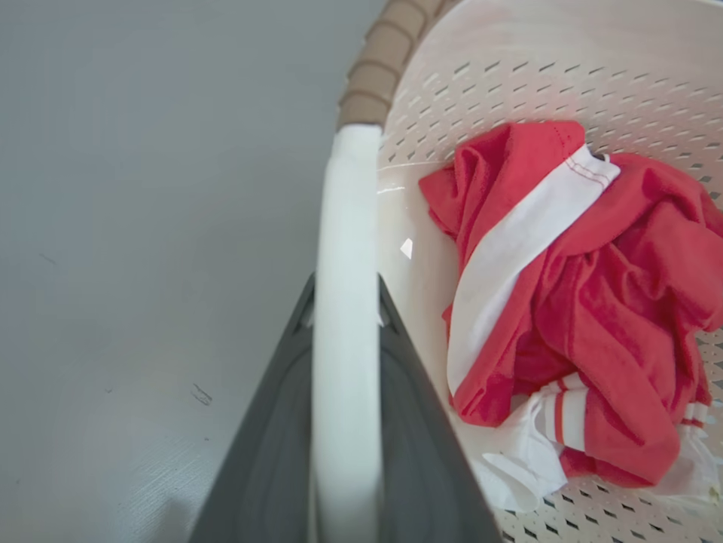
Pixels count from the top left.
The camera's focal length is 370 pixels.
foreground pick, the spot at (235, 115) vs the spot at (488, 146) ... the spot at (488, 146)
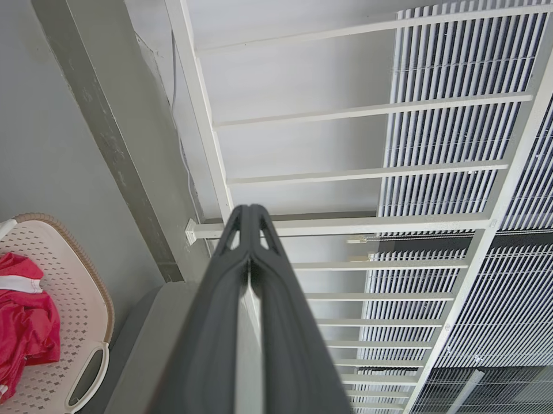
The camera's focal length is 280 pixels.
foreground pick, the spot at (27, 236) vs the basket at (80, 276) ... the spot at (27, 236)
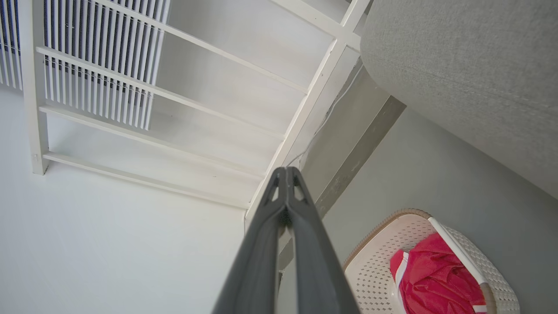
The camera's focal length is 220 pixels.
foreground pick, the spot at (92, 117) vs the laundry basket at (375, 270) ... the laundry basket at (375, 270)
